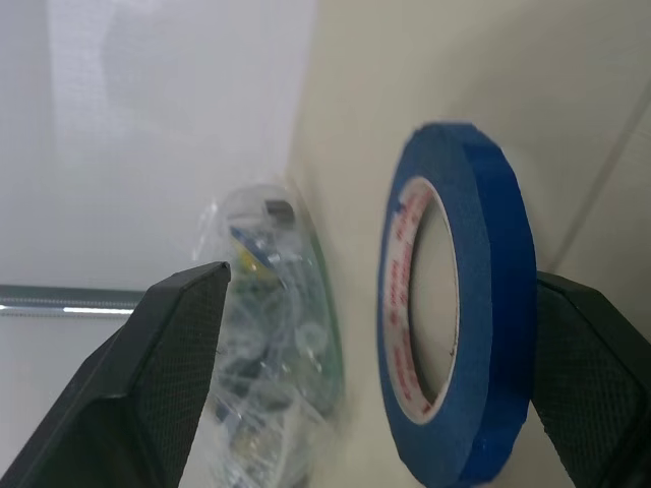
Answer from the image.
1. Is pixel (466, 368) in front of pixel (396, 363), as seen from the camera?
yes
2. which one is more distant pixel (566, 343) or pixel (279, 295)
pixel (279, 295)
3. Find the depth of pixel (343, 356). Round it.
0.28 metres
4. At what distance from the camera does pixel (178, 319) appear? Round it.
0.07 metres
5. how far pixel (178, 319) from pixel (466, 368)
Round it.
0.06 metres
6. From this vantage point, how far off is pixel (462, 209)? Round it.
0.09 metres
